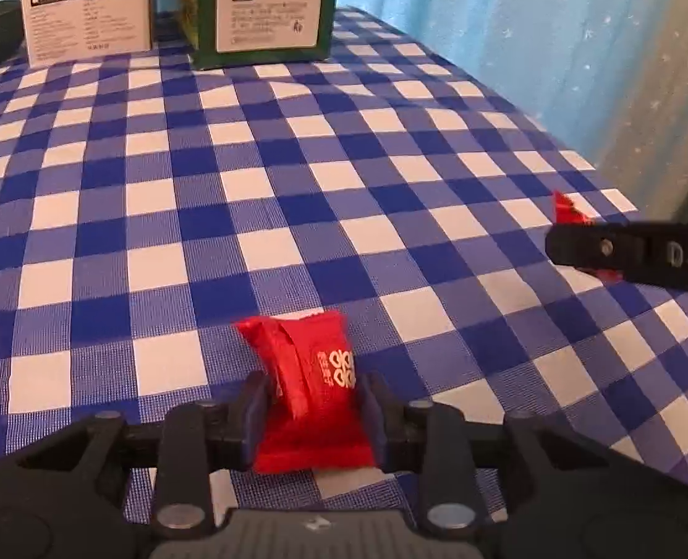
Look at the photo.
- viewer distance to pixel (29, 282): 7.3 inches
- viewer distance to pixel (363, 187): 10.8 inches
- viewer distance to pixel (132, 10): 14.1 inches
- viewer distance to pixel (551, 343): 8.3 inches
